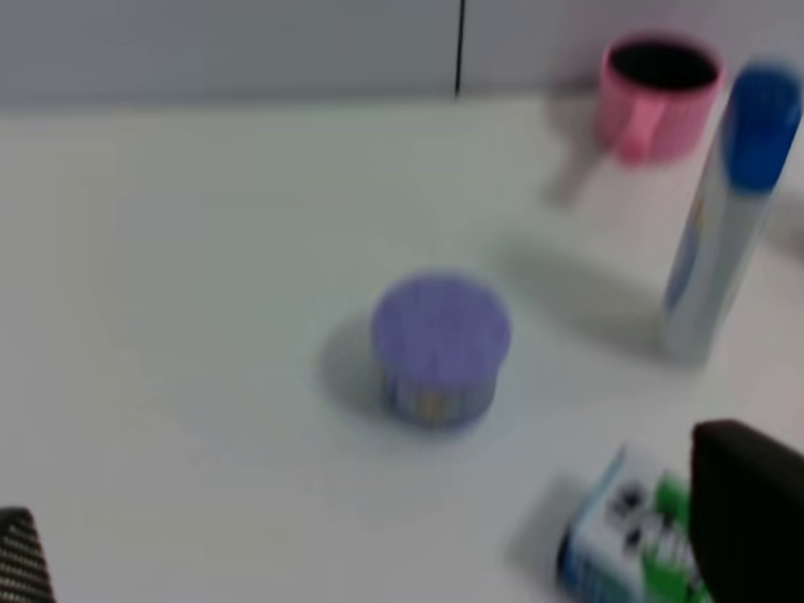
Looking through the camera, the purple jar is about 47.1 centimetres away.
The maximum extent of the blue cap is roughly 6.3 centimetres.
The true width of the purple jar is 7.2 centimetres.
